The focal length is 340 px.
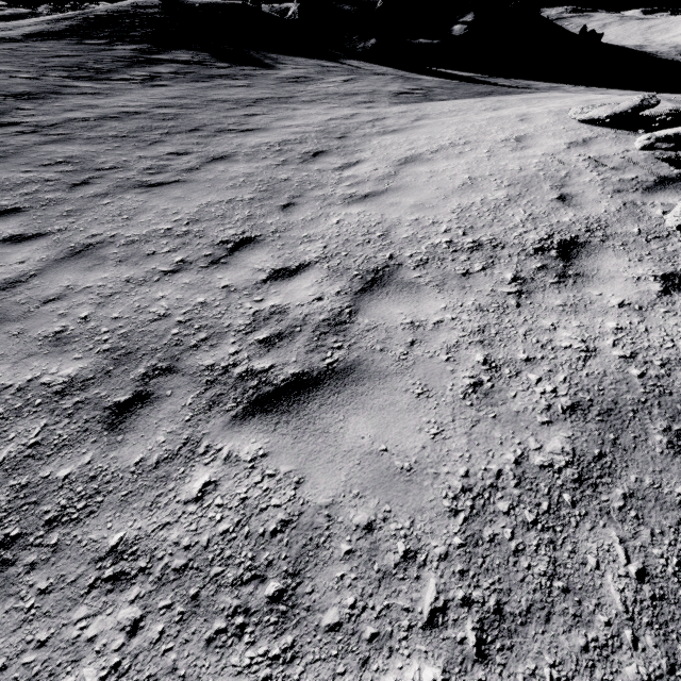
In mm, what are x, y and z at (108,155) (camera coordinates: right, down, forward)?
(-5148, -4088, 7539)

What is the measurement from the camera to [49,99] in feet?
35.3

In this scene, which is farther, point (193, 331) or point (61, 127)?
point (61, 127)

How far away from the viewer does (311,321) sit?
3.56 m

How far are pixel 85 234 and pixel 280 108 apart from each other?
9.25m

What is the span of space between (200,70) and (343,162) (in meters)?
13.5

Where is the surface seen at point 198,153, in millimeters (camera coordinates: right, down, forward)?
(-3297, -4334, 7902)

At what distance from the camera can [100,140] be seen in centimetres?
821

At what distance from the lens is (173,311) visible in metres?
3.81

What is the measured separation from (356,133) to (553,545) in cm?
950

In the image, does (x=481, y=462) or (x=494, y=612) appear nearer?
(x=494, y=612)

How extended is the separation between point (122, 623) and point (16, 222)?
615 centimetres

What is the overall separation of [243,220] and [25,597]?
4.81 metres

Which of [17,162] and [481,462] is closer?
[481,462]

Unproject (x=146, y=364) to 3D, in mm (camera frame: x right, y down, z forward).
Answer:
(-1855, 229, 3252)

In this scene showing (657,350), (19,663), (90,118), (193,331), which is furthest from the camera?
(90,118)

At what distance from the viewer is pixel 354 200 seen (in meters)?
5.69

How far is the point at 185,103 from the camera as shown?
1139 cm

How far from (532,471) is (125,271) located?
192 inches

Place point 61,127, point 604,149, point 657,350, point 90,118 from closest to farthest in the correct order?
point 657,350
point 604,149
point 61,127
point 90,118

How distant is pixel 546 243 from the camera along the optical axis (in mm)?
4070

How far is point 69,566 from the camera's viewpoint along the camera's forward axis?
2.09 m

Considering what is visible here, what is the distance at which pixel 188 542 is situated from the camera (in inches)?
84.2
